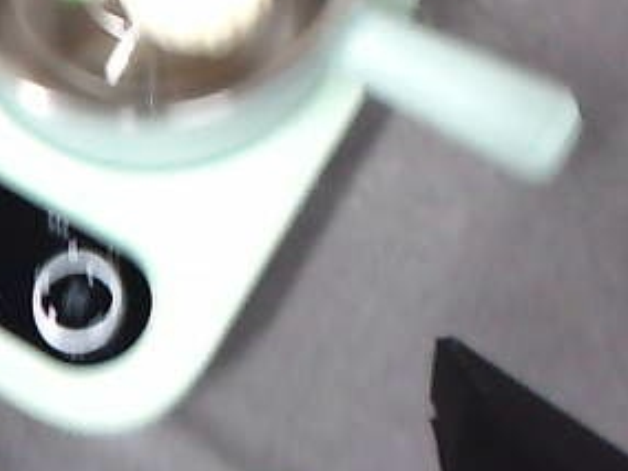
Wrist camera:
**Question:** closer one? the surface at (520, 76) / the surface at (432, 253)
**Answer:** the surface at (520, 76)

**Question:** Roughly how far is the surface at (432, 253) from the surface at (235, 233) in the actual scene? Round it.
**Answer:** about 4 inches

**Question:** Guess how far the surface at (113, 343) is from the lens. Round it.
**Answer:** about 14 inches

